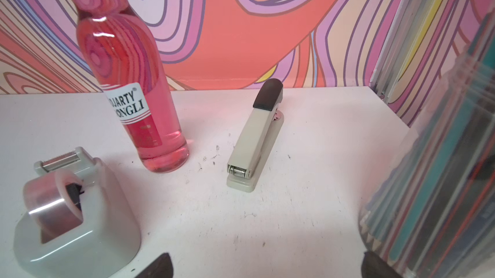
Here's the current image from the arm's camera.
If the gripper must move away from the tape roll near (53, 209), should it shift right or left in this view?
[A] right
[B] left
[A] right
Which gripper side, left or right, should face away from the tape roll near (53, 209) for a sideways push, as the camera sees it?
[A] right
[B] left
[A] right
